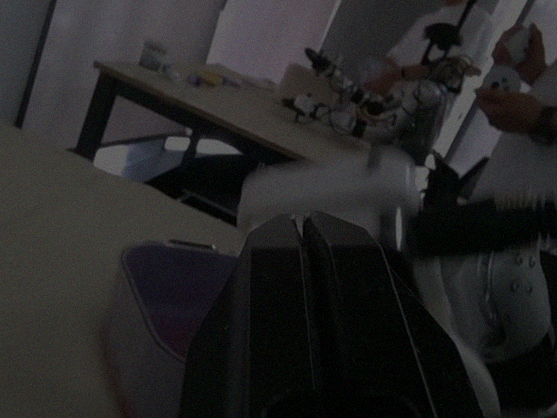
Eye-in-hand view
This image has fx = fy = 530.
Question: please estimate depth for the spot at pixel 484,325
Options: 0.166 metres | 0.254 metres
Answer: 0.254 metres

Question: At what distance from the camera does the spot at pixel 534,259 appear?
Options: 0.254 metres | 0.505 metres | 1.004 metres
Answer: 0.254 metres

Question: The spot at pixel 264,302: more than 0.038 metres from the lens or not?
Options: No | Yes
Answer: Yes

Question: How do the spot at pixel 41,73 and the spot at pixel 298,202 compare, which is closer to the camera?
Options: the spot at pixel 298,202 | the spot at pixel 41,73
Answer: the spot at pixel 298,202

